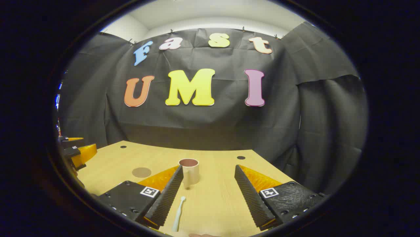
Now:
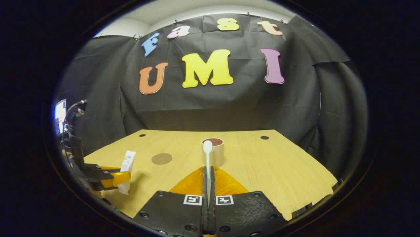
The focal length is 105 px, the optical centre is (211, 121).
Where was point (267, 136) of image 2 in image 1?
[244, 156]
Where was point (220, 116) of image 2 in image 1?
[199, 135]
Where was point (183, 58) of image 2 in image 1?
[169, 74]
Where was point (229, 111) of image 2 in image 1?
[207, 131]
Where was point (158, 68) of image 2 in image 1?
[144, 81]
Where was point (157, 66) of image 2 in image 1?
[143, 79]
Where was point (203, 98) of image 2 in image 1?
[184, 118]
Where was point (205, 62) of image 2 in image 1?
[189, 80]
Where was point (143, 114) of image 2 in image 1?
[125, 126]
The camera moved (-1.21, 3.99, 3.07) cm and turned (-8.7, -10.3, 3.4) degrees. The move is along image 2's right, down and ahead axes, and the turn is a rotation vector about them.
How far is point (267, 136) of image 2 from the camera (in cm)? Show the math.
Same point in image 1: (244, 156)
Lens distortion: too large to triangulate
Depth by eye ≈ 55.7 cm
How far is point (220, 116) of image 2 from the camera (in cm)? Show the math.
Same point in image 1: (199, 135)
Lens distortion: small
Corrected for the turn = (199, 135) rotated by (8.7, 10.3, -3.4) degrees = (218, 119)
Parallax in y = 119 − 116 = 3 px, too small to triangulate
Depth by eye ≈ 67.2 cm
